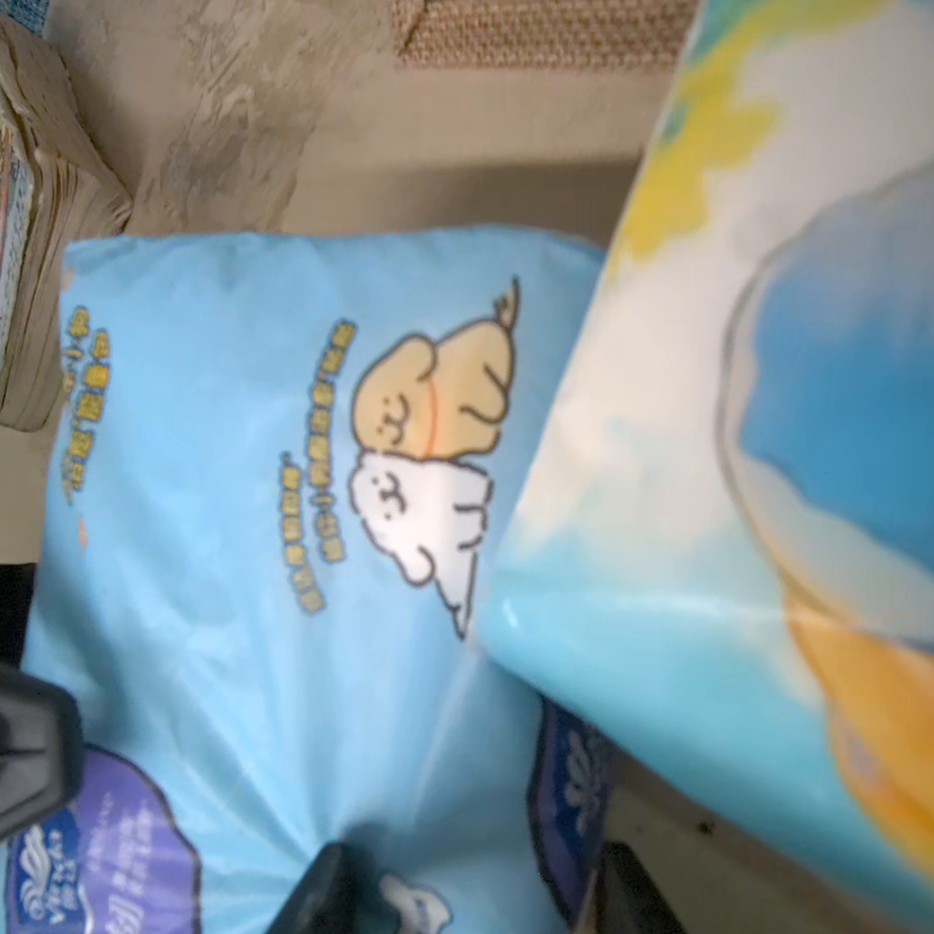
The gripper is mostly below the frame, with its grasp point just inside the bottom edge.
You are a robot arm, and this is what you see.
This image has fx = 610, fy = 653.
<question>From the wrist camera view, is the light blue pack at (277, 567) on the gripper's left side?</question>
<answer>yes</answer>
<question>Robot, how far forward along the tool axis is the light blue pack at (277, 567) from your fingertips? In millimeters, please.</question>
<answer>17 millimeters</answer>
